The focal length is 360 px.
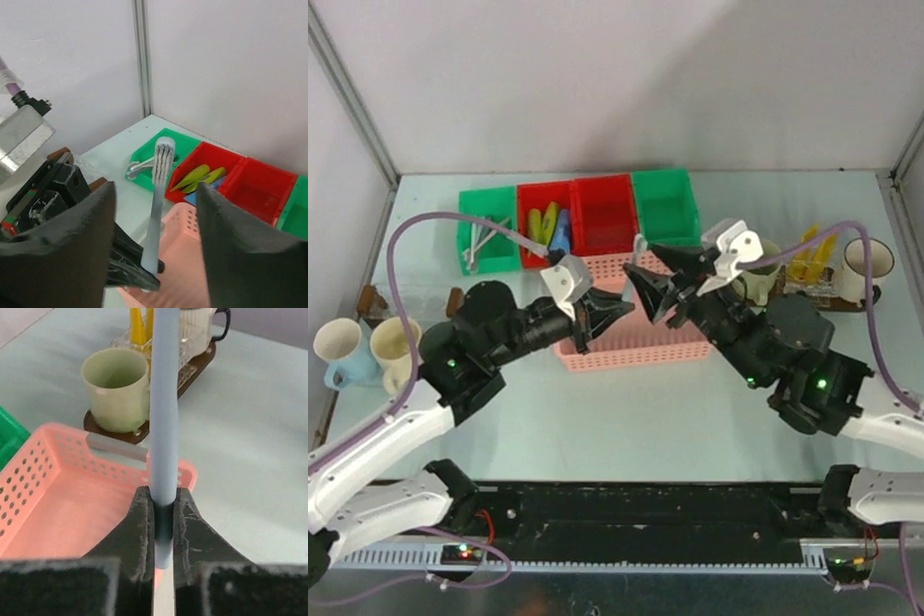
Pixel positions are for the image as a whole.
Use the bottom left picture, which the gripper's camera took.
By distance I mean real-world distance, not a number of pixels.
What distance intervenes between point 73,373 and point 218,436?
29.0cm

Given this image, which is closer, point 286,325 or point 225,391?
point 225,391

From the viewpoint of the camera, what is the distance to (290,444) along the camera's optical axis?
1.694ft

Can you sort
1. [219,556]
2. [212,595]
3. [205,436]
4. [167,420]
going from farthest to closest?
[205,436] → [167,420] → [219,556] → [212,595]

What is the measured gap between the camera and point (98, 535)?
44.4 cm

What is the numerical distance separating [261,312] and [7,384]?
0.52 metres

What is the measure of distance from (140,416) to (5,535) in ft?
0.74

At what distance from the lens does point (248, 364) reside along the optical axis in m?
0.63

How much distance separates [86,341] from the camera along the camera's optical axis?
697mm

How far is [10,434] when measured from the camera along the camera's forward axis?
1.661 ft

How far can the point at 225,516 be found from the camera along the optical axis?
452 mm

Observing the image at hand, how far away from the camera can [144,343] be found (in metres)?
0.51

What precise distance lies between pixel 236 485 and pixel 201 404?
161 millimetres

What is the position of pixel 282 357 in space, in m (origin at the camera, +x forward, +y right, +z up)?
(0.639, 0.238, 0.194)

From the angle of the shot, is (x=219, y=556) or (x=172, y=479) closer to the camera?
(x=219, y=556)

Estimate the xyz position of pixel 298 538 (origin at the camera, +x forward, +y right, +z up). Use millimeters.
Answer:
(429, 178, -93)

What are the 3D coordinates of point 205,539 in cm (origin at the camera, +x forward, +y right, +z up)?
(8.9, 1.3, -1.9)

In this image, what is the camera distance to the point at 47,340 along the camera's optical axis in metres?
0.71

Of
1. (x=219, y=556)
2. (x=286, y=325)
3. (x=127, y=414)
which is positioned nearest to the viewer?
(x=219, y=556)

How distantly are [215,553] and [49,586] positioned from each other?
52mm

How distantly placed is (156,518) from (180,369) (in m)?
0.51

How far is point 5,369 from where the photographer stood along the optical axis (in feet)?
2.15
